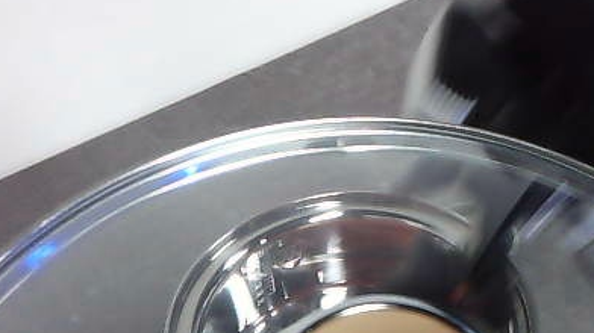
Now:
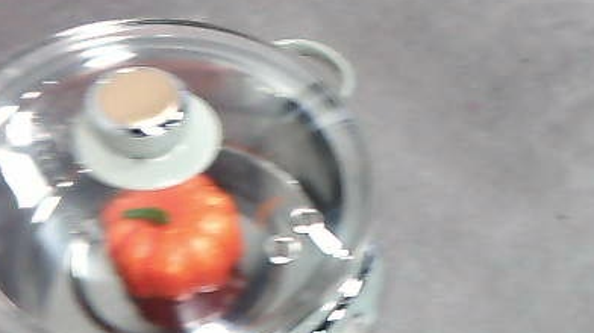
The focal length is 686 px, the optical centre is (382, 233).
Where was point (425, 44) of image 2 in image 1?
hidden
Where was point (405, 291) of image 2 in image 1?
out of view
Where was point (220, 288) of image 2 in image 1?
out of view
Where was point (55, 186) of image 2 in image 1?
[258, 313]
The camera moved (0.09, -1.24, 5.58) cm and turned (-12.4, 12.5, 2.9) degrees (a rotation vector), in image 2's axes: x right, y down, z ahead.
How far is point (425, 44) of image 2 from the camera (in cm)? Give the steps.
Same point in image 1: hidden, so can't triangulate
Estimated depth ≈ 66.9 cm
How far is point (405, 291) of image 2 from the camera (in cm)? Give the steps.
Same point in image 1: out of view, so can't triangulate
Estimated depth ≈ 51.9 cm
